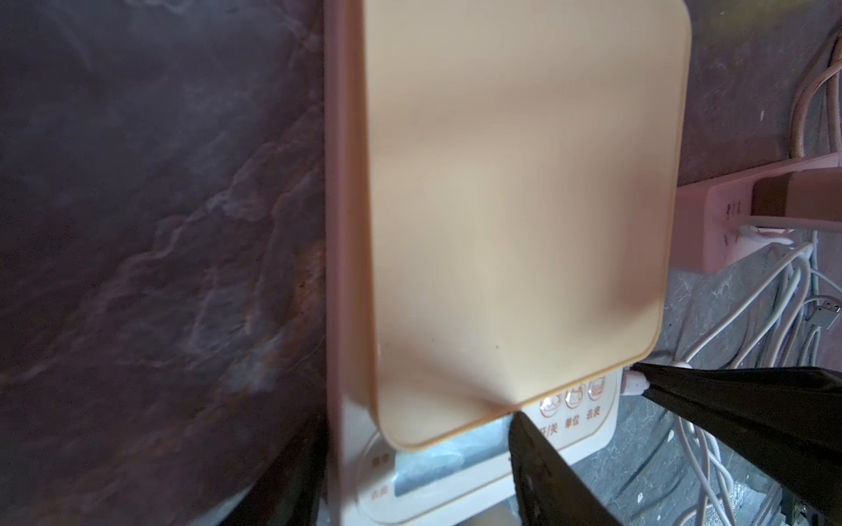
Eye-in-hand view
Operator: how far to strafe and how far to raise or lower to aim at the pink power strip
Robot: Shift 0.153 meters to the right and 0.045 meters up.
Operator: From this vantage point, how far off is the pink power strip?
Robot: Roughly 0.152 meters from the viewpoint.
